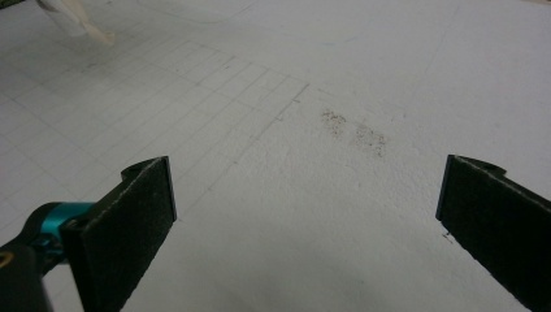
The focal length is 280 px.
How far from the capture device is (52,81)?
0.242 metres

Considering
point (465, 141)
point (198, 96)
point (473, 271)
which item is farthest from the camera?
point (198, 96)

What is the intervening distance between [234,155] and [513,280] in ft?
0.476

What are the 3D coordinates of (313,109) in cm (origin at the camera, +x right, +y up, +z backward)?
(2.8, 3.3, -20.7)

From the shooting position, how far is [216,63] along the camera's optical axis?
250mm

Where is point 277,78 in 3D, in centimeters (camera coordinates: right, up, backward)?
(0.2, 6.3, -23.3)

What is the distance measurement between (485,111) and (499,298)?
0.434 ft

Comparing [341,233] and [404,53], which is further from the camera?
[404,53]

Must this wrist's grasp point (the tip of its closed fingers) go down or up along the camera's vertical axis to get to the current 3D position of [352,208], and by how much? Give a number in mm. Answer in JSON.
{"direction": "down", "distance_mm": 23}

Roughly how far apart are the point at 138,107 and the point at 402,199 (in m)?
0.195

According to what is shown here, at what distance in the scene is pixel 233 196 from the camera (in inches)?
6.38

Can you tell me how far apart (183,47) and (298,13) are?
0.130 meters

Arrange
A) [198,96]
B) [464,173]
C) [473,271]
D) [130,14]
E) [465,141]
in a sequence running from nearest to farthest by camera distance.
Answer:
[464,173] < [473,271] < [465,141] < [198,96] < [130,14]

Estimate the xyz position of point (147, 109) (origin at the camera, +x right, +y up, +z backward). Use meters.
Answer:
(-0.097, 0.035, -0.214)

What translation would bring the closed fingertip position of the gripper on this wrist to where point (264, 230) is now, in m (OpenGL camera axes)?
(-0.014, -0.033, -0.036)

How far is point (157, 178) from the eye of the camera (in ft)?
0.284

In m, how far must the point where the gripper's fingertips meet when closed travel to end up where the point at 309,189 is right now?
0.054

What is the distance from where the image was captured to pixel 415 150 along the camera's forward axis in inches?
7.07

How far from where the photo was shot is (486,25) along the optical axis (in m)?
0.279

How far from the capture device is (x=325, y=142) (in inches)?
7.34

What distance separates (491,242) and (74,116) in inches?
10.03

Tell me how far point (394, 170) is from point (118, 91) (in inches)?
8.52

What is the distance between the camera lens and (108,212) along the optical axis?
6.3 cm

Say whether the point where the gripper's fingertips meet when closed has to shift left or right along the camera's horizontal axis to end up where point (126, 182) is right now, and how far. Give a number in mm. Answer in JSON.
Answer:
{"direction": "left", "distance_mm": 48}

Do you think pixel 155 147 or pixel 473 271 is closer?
pixel 473 271

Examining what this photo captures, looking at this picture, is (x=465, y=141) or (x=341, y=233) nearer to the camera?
(x=341, y=233)

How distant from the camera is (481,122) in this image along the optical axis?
0.193m
